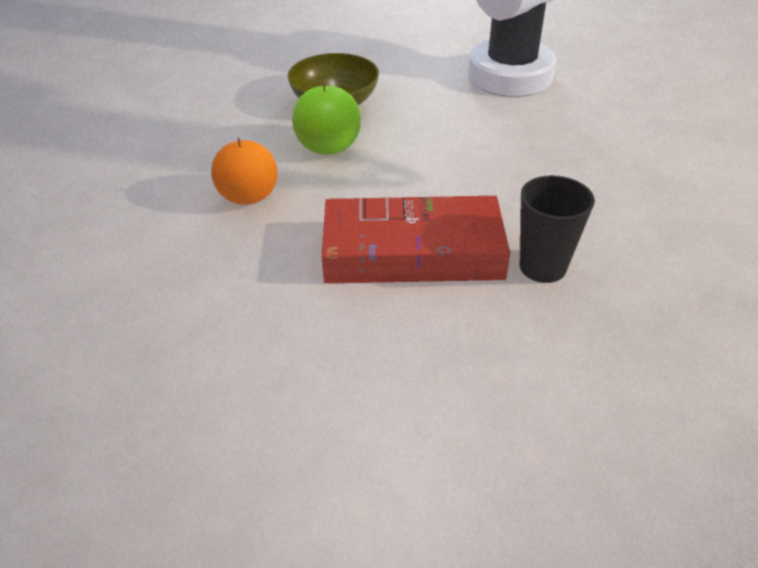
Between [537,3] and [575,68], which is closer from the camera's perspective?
[537,3]

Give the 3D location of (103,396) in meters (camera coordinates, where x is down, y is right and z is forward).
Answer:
(0.094, -0.232, 0.577)

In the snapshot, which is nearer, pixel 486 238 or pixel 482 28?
pixel 486 238

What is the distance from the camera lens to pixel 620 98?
92.6 centimetres

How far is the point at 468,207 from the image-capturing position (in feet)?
2.287

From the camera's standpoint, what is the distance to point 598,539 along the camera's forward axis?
1.579 feet

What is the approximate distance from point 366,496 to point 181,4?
3.232 ft

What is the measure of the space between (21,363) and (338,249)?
299mm

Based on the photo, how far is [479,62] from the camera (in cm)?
93.1

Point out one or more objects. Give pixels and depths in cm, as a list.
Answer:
- bowl [335,74]: 95.2 cm

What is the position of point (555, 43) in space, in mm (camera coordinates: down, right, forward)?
(-370, 271, 1051)

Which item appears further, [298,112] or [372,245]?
[298,112]

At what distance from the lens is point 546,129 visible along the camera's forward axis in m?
0.872

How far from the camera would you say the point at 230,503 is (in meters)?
0.505

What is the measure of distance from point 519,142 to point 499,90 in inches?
4.54

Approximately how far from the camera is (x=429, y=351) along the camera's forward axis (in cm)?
60.7

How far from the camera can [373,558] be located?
47.3cm

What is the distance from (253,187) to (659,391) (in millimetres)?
443
